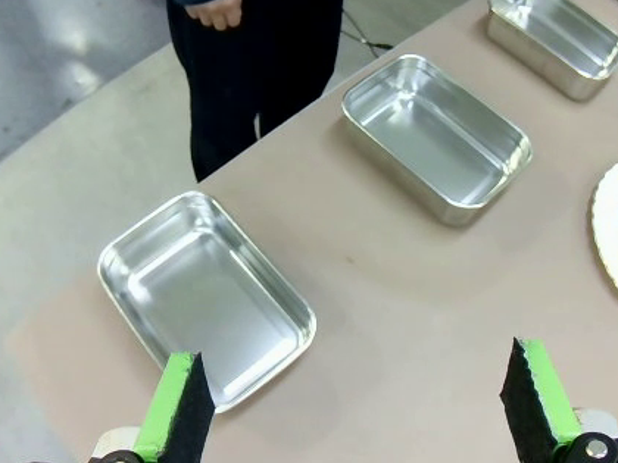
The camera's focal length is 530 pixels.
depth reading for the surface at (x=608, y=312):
48.9 cm
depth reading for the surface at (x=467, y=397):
45.4 cm
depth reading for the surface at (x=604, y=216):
52.5 cm
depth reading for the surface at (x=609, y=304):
49.3 cm
